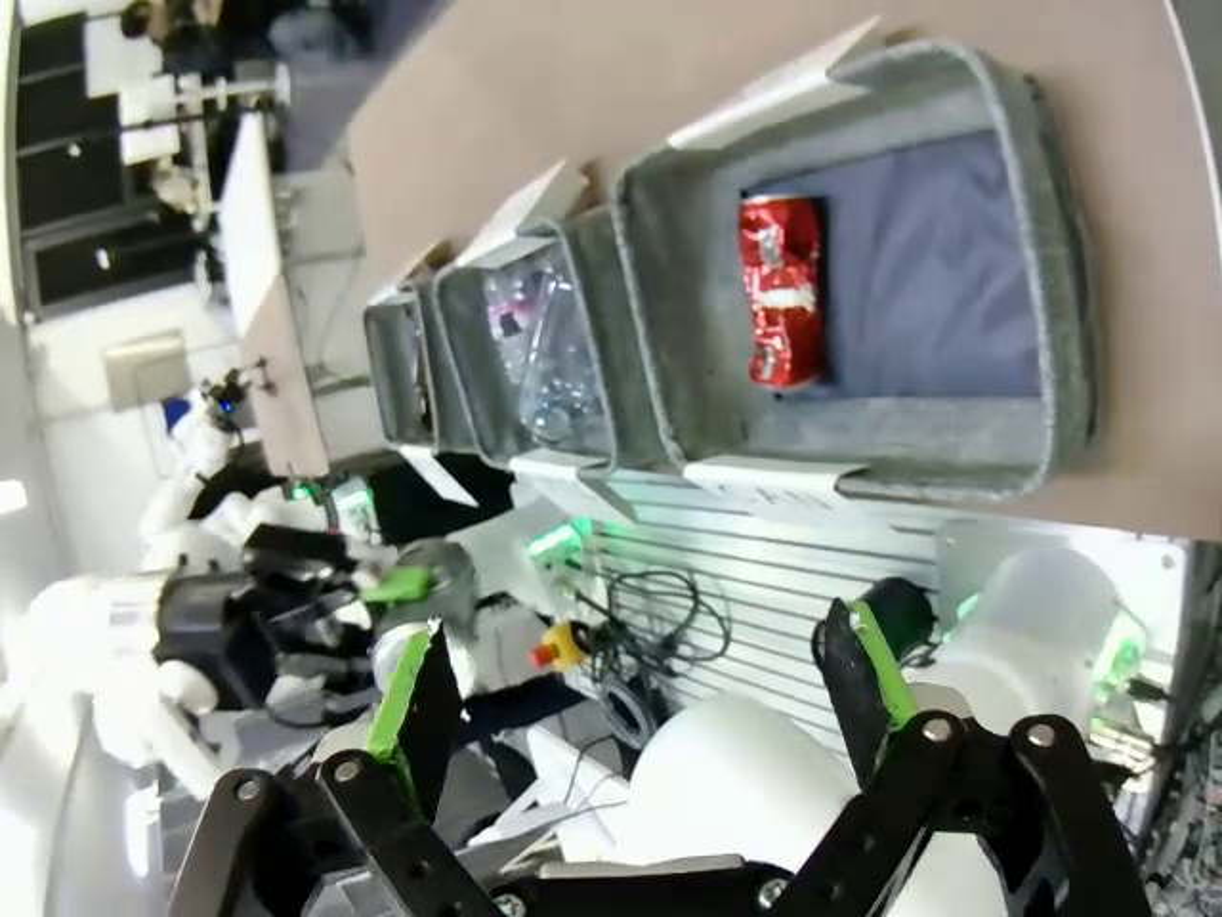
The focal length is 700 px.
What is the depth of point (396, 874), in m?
0.076
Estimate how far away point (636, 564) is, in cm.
100.3
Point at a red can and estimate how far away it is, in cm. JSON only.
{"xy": [778, 228], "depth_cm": 42.6}
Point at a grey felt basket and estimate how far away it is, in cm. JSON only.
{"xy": [961, 396], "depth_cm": 39.8}
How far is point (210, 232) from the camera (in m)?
4.262
